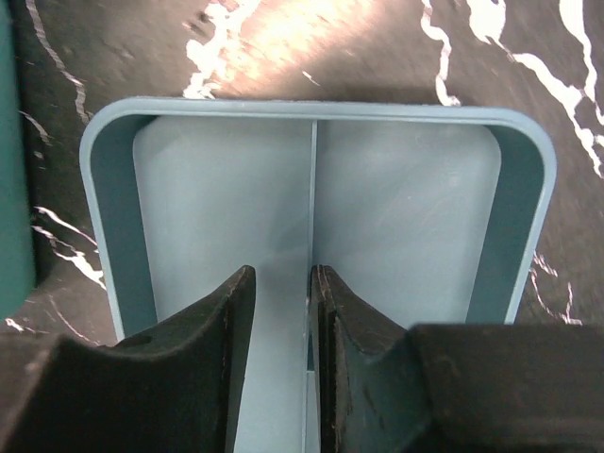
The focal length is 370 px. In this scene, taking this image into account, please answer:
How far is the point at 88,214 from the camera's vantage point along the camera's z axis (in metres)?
0.160

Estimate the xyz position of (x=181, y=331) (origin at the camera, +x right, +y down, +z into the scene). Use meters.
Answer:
(-0.026, 0.022, 0.079)

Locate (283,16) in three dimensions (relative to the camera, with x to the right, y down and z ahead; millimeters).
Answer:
(-7, -74, 128)

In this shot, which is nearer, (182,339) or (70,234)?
(182,339)

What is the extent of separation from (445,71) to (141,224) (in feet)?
0.443

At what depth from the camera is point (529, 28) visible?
0.415ft

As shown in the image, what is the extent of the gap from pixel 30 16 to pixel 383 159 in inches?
5.43

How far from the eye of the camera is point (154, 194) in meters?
0.155

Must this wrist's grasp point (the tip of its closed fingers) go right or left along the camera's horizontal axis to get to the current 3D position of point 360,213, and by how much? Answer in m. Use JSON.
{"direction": "right", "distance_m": 0.032}

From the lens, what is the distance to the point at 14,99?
0.453 feet

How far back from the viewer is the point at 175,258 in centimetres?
16.5

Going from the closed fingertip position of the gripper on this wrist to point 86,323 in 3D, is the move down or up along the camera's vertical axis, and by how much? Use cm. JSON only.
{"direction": "down", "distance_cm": 3.0}

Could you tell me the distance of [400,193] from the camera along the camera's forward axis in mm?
149

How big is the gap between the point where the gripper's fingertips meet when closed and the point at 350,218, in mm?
36

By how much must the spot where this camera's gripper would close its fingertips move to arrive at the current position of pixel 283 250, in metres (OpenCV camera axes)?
(0.000, -0.008, 0.013)

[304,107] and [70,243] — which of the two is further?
[70,243]

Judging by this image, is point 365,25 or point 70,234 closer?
point 365,25

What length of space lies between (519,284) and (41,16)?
200 mm

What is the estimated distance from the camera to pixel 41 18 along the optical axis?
13.1 cm

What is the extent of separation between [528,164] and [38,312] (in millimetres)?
226

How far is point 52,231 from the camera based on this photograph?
0.164 meters

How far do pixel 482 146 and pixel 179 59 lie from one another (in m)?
0.118

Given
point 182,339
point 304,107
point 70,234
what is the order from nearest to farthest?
point 182,339, point 304,107, point 70,234

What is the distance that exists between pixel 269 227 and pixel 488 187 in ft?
0.296

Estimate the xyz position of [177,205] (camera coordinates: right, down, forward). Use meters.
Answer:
(-0.052, -0.010, 0.156)

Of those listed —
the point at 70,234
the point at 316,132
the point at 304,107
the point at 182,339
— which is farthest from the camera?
the point at 70,234

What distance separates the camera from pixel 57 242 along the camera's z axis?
0.166 meters
